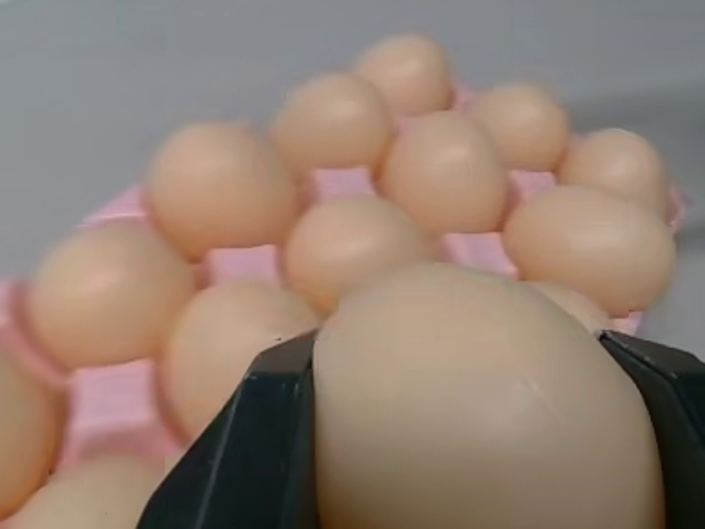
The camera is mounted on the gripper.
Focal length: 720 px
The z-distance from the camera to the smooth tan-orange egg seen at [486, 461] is seven centimetres.
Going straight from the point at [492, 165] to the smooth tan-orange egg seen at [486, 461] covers sixteen centimetres.
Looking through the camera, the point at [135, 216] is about twenty centimetres away.
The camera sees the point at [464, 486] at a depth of seven centimetres.
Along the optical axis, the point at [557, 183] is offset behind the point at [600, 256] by five centimetres.
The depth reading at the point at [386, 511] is seven centimetres.
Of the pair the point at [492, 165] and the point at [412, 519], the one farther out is the point at [492, 165].
